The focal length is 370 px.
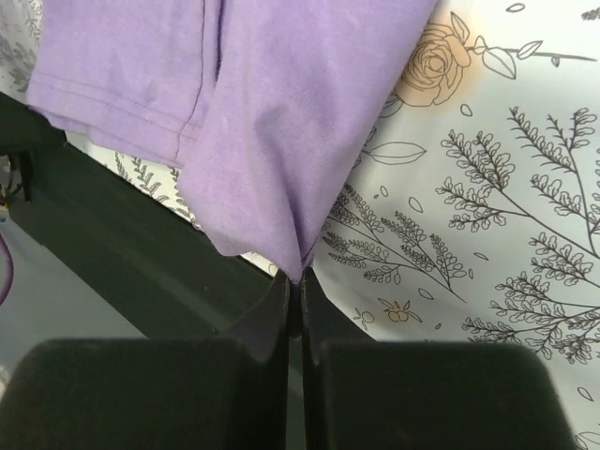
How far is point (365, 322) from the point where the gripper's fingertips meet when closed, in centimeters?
4.4

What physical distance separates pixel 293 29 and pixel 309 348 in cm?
10.6

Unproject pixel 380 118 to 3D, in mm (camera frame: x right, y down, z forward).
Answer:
(29, -41, 136)

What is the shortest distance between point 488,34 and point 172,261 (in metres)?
0.206

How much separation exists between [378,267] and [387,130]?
0.056m

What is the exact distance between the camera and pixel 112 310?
0.309 metres

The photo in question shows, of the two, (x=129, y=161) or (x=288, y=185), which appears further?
(x=129, y=161)

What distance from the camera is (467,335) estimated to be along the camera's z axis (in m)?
0.143

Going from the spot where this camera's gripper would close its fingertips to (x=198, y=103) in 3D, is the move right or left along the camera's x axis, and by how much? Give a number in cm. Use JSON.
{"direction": "left", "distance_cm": 4.7}

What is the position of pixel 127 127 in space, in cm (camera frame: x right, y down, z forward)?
(-9.3, -5.5, 19.7)

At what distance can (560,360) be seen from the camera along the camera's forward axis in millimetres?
127

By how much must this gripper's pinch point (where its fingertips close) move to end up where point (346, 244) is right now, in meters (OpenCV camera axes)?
(0.021, -0.013, 0.011)

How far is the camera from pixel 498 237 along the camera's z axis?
12.6cm

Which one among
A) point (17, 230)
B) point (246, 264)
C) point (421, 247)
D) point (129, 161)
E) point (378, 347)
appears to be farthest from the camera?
point (17, 230)

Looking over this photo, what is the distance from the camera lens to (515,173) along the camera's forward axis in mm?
117

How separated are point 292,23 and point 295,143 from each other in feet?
0.133

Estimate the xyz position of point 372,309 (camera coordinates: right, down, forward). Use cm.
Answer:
(3.2, 3.6, 16.4)

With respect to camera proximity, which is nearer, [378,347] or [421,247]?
[378,347]

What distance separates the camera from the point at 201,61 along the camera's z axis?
16.8 cm

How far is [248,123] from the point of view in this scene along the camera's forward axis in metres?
0.132

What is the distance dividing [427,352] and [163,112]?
18.7 centimetres

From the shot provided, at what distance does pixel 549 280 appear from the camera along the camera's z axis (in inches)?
4.77

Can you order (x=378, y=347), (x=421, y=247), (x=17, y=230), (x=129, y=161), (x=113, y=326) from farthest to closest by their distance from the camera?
(x=17, y=230), (x=113, y=326), (x=129, y=161), (x=421, y=247), (x=378, y=347)

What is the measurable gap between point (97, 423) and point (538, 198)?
5.07 inches

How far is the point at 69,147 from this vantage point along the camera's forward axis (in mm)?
267

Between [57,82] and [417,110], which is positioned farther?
[57,82]

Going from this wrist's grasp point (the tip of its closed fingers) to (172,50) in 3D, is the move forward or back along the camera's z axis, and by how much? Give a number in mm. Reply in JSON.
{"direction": "forward", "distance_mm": 24}
